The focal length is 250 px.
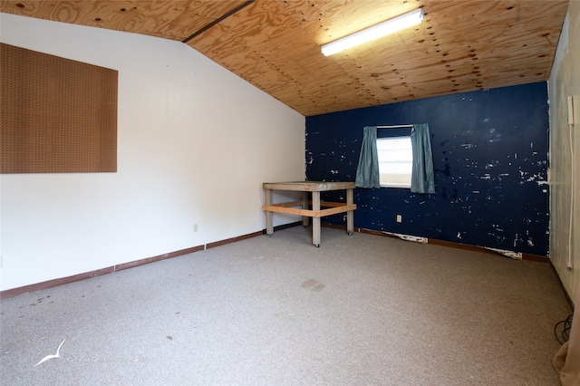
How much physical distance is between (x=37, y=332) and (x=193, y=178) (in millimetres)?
2124

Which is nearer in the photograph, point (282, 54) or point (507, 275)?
point (507, 275)

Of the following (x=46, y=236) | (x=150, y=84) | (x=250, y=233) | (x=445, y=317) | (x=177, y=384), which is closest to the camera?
(x=177, y=384)

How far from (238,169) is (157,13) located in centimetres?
216

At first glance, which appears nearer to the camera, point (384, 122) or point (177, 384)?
point (177, 384)

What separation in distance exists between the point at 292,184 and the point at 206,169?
128 centimetres

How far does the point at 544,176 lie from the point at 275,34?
3627mm

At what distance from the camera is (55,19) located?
2.33 metres

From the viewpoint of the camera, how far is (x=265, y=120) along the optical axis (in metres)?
4.49

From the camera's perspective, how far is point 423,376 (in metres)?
1.29

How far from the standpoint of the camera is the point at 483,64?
2.85m

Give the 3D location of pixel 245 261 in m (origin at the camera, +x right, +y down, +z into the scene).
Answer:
(-0.56, 0.85, 3.10)

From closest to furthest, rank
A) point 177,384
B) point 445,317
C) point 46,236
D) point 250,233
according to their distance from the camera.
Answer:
point 177,384 < point 445,317 < point 46,236 < point 250,233

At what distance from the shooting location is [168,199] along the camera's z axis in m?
3.19

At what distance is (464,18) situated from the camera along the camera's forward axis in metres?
2.25

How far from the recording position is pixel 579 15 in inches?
67.1

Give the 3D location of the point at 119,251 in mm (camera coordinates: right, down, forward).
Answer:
(-1909, 653, 2801)

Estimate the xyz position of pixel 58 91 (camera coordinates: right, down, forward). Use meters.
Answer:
(-2.20, -0.96, 2.38)

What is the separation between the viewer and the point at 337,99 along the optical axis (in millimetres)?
4289

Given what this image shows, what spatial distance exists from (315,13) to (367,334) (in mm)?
2813

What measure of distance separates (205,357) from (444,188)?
3.78 m

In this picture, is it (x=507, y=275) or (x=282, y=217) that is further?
(x=282, y=217)

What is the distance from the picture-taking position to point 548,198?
3029mm
